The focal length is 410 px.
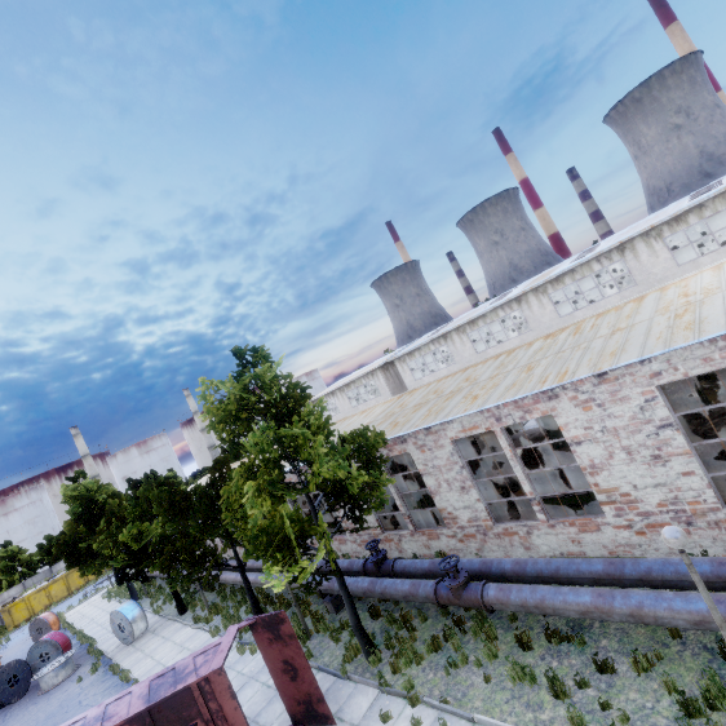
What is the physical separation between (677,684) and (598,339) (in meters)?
8.29

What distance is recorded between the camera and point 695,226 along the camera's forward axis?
52566 mm

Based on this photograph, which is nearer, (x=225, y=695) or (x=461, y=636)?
(x=225, y=695)

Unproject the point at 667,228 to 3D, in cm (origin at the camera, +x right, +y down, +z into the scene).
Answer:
(1944, -864, 2604)

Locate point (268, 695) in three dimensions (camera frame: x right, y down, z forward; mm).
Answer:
(-2948, 10319, 13326)

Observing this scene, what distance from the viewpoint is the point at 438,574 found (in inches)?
517

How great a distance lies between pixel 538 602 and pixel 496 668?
194 centimetres

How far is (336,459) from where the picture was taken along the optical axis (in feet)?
43.9

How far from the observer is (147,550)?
2327cm

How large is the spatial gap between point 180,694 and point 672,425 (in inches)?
502

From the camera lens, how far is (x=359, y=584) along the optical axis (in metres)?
14.5

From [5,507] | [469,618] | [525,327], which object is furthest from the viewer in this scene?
[5,507]

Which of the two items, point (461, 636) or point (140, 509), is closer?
point (461, 636)

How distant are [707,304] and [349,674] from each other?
13.8 m

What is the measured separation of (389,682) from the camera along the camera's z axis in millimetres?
11309

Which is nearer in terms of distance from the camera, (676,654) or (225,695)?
(676,654)

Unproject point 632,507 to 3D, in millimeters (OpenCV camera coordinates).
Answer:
(7018, 3737, 10941)

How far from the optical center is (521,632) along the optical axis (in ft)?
33.7

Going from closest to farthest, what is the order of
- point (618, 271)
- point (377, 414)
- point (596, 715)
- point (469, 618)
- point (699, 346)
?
point (596, 715) → point (699, 346) → point (469, 618) → point (377, 414) → point (618, 271)

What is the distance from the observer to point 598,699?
794 cm

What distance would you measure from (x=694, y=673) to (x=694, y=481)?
12.9 ft

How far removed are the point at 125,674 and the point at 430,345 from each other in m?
31.8

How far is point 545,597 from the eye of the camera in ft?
31.5
